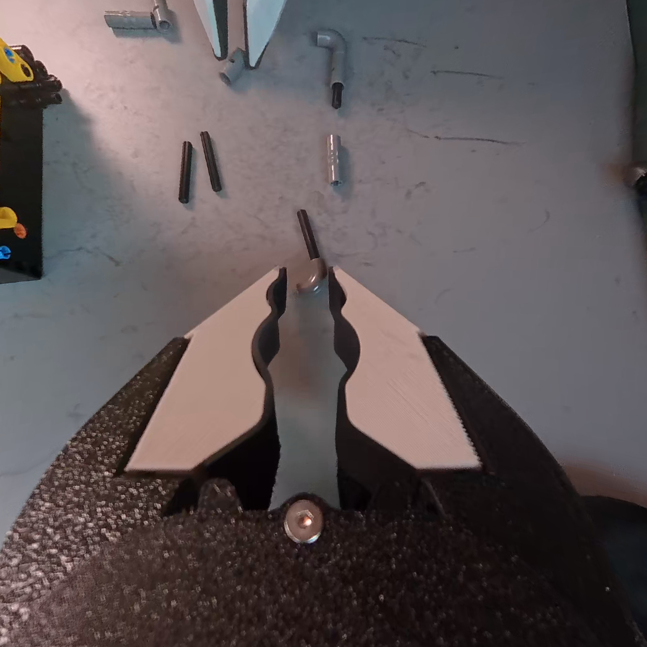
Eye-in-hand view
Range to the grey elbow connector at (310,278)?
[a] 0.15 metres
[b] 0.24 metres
[a] 0.15 metres
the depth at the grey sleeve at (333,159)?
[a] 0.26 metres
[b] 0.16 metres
[b] 0.16 metres
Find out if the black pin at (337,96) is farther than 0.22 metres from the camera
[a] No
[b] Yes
[a] No
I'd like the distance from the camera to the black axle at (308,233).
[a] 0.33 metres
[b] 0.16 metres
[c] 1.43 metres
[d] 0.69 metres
[b] 0.16 metres
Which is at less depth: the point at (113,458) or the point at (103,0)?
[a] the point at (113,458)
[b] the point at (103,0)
[a] the point at (113,458)
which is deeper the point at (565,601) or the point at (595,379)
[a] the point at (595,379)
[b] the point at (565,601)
[a] the point at (595,379)
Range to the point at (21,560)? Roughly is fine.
0.05 metres
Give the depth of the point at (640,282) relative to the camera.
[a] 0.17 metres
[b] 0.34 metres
[a] 0.17 metres
